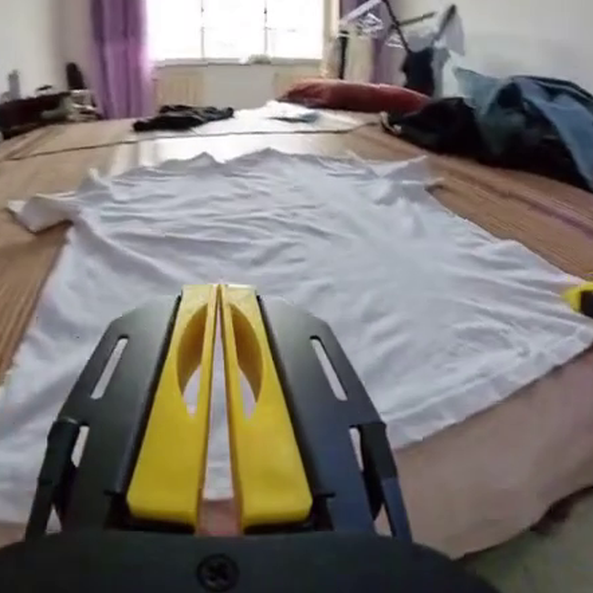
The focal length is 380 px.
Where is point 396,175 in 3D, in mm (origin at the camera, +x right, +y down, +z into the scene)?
(261, -303, 927)

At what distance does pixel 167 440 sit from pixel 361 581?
0.151ft

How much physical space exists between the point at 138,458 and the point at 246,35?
17.920 ft

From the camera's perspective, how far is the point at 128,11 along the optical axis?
341.1 cm

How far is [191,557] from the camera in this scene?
0.05 m

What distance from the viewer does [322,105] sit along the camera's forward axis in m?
2.13

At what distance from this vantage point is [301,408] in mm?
83

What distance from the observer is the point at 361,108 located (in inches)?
84.07

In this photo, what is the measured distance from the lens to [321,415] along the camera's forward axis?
0.08 metres

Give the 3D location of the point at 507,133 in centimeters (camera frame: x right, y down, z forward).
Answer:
(67.5, -48.6, 103.0)

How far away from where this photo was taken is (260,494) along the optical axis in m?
0.07

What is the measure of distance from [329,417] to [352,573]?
3.7 cm

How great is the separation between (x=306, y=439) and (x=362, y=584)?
33mm

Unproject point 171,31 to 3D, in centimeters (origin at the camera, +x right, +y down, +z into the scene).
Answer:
(-144.1, -338.0, 388.7)

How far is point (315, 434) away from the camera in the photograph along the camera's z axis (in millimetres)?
78

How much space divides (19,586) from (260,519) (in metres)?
0.04

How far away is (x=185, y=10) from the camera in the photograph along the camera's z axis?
3.84 metres

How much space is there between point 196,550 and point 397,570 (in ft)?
0.10
